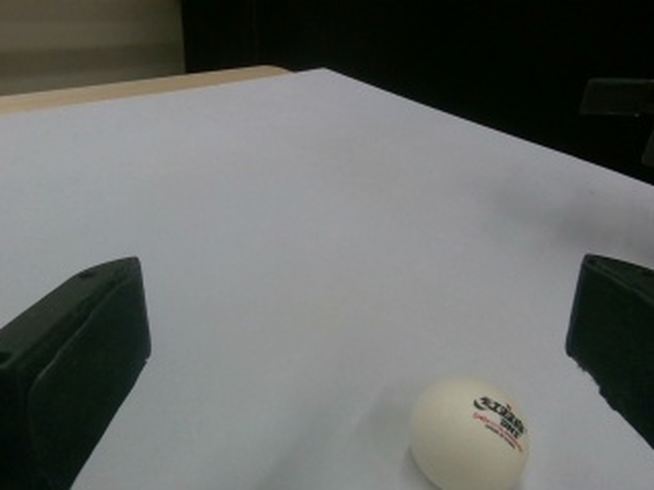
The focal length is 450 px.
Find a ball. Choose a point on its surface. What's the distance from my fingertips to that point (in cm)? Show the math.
Where the fingertips would meet: pixel (350, 274), depth ≈ 11.4 cm
Ball: pixel (471, 437), depth ≈ 14.4 cm
Forward = object depth − fingertip depth = 14.4 − 11.4 = 3.0 cm
Right of the fingertips ≈ 4.2 cm
Down from the fingertips ≈ 5.5 cm
Total distance = √(forward² + right² + down²) = √(3.0² + 4.2² + 5.5²) = 7.5 cm
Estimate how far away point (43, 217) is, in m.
0.256
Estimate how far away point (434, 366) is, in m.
0.211
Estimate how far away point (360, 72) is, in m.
1.110
